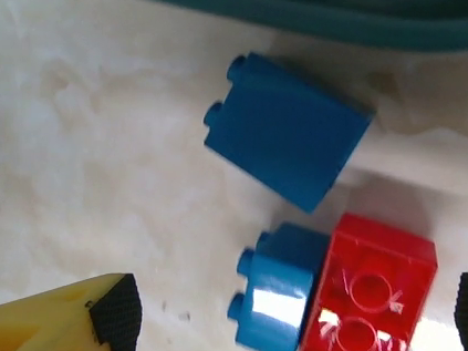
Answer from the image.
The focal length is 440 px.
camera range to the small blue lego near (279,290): 12.9 centimetres
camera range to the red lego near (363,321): 13.2 centimetres
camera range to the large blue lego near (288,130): 12.2 centimetres
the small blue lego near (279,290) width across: 2.0 centimetres
